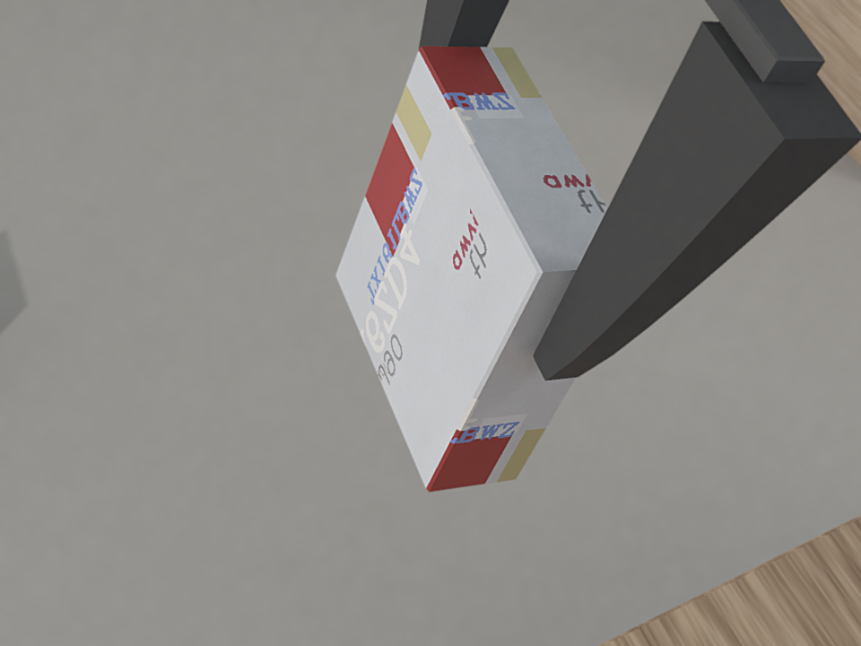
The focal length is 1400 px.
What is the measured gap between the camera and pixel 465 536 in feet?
4.183

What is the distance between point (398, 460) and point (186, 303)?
1.111 ft

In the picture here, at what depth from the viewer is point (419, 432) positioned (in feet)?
1.198

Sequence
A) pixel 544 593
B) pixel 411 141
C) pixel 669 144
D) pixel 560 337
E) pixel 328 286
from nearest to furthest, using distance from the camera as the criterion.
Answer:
pixel 669 144
pixel 560 337
pixel 411 141
pixel 544 593
pixel 328 286

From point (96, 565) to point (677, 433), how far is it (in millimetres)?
567

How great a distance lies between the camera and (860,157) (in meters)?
1.430

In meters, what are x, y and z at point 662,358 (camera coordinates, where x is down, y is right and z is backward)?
(0.034, 0.224, -1.350)

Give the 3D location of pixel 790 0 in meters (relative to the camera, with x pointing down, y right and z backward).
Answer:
(-0.328, 0.366, -1.423)

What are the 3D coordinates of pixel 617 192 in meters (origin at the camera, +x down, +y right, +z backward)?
(-0.027, 0.039, -0.290)

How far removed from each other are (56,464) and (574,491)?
1.757 feet

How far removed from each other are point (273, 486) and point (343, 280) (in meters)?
0.977

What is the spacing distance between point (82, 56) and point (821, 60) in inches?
67.46

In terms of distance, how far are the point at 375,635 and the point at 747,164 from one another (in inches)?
40.70

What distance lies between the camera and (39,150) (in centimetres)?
174.9

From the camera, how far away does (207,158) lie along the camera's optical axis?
167.2cm

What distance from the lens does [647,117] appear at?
1.556 meters

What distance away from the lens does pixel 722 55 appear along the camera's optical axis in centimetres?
25.4

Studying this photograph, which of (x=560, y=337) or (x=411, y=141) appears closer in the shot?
(x=560, y=337)

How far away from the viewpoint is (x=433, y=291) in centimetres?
35.2

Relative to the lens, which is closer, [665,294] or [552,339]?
[665,294]

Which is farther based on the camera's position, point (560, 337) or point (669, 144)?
point (560, 337)

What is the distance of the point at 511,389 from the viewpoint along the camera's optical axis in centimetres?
34.0

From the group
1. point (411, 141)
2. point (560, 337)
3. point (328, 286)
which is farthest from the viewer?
point (328, 286)
